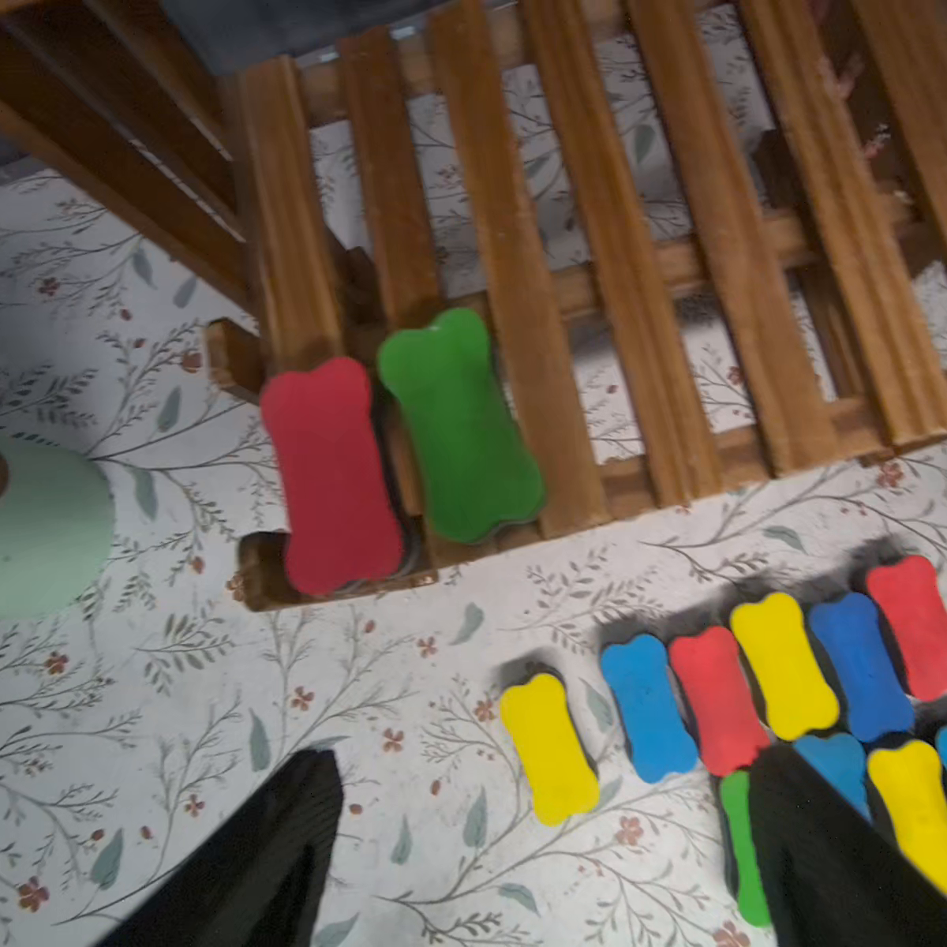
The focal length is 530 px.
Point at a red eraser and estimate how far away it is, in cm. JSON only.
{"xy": [344, 547], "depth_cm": 16.6}
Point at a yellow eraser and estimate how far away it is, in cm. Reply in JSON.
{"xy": [533, 705], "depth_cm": 29.8}
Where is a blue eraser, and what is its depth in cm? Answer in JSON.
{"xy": [634, 665], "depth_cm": 29.8}
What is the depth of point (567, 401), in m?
0.187
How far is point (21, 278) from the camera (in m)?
0.388
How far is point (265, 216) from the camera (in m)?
0.207
